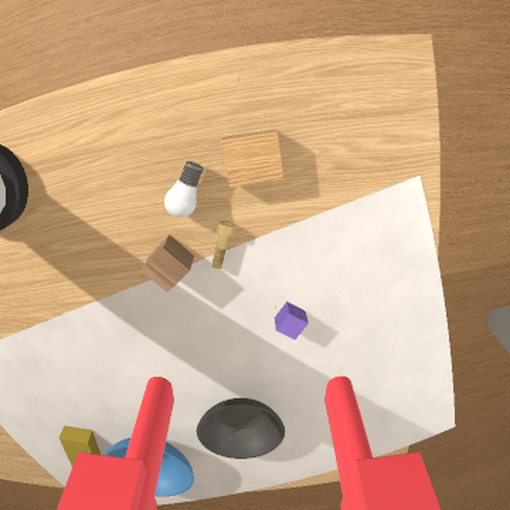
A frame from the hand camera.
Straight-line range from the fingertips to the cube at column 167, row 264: 21 centimeters.
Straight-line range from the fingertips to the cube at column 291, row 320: 24 centimeters.
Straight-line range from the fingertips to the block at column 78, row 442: 45 centimeters.
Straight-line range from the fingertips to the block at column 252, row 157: 21 centimeters.
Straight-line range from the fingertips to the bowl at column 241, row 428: 37 centimeters.
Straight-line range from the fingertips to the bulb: 21 centimeters.
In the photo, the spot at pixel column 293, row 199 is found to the right of the gripper.
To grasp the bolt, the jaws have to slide left.
